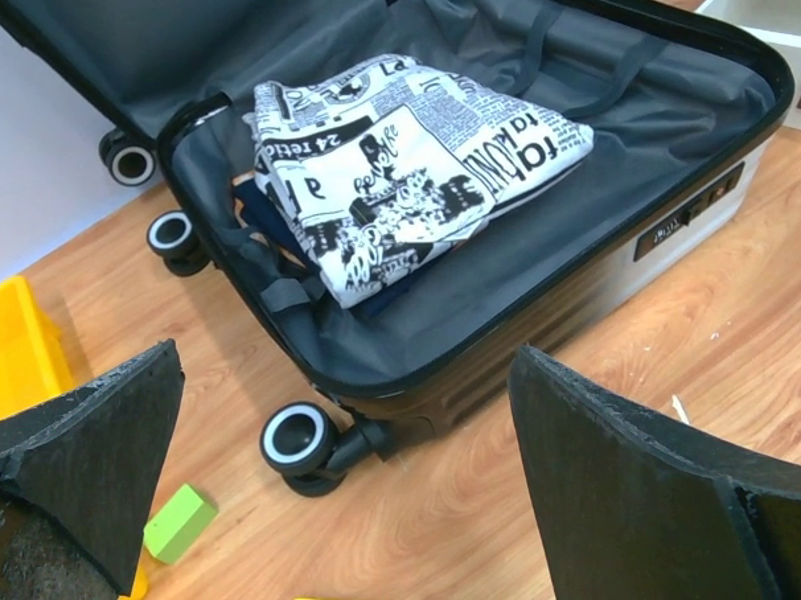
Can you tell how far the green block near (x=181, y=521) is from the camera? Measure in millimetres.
Looks like 415 millimetres.

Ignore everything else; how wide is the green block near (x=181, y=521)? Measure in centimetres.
Best guess: 3.4 centimetres.

